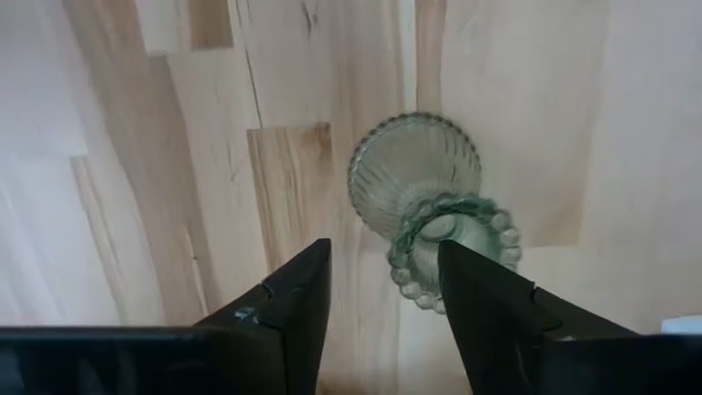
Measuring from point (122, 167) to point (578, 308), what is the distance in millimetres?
220

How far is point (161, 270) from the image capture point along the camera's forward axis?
0.712 feet

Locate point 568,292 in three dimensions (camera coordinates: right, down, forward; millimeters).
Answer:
(133, 57, 218)

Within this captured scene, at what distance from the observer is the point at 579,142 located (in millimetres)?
191

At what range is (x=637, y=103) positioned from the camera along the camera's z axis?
18.5 centimetres

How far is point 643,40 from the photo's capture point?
0.175 m

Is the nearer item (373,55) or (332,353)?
(373,55)

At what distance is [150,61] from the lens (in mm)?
181

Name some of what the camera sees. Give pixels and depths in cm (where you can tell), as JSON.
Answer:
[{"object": "greenish glass holder", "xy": [433, 198]}, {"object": "wooden table", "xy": [144, 165], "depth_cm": 19.7}]

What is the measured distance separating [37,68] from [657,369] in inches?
10.17

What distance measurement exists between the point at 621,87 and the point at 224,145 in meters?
0.212

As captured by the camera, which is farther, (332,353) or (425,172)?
(332,353)

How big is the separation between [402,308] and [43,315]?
9.13 inches

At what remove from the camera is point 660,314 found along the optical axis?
0.728 ft

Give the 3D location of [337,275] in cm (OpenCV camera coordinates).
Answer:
(-1.0, 4.6, 21.7)

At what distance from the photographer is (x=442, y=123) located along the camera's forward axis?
18.7 cm

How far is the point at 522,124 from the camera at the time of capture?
18.8 cm

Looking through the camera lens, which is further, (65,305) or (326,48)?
(65,305)
